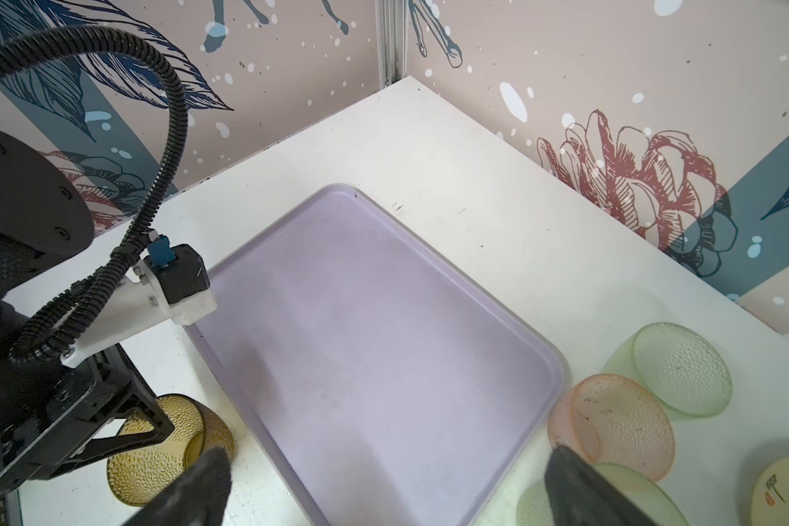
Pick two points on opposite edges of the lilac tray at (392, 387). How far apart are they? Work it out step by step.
Physical span ~ 38.9 cm
Edges: (212, 268), (491, 491)
Span in pixels = sqrt((491 - 212)**2 + (491 - 268)**2) = 357 px
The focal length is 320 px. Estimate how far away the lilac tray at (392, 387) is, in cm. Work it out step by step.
Depth = focal length * physical span / span in pixels = 320 * 38.9 / 357 = 34.9 cm
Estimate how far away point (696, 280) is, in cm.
38.5
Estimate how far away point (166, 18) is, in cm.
41.0
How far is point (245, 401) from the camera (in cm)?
33.2
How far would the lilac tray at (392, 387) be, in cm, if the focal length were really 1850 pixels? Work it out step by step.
Depth = focal length * physical span / span in pixels = 1850 * 38.9 / 357 = 201.6 cm
